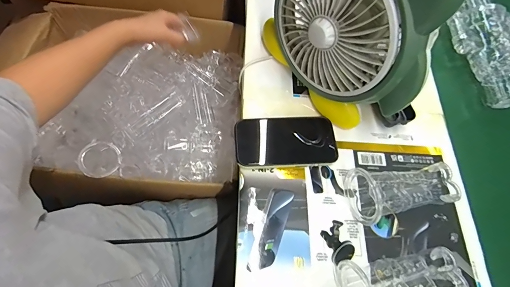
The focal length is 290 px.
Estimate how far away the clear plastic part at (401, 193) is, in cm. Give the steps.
Opposite edges: (347, 201), (451, 173)
True span ~ 15.0 cm
Span in pixels = sqrt((451 - 347)**2 + (201 - 173)**2) = 108 px
Distance from the camera = focal length * true span / span in pixels = 290 * 15.0 / 108 = 40.3 cm
